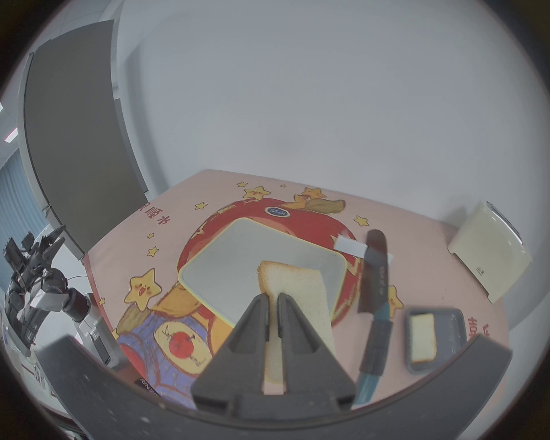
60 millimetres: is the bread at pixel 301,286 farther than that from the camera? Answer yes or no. yes
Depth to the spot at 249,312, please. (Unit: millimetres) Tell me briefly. In camera coordinates, the spot at 249,312 has a depth of 70 millimetres.
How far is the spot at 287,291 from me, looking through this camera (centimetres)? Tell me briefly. From the viewpoint of this photo, the spot at 287,291 is 9.1 centimetres away.
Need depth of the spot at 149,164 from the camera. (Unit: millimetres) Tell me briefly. The spot at 149,164 lies at roughly 817 millimetres from the camera.
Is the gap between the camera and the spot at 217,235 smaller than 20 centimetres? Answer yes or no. no
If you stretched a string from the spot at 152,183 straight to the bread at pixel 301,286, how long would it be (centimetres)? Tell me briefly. The spot at 152,183 and the bread at pixel 301,286 are 133.7 centimetres apart.
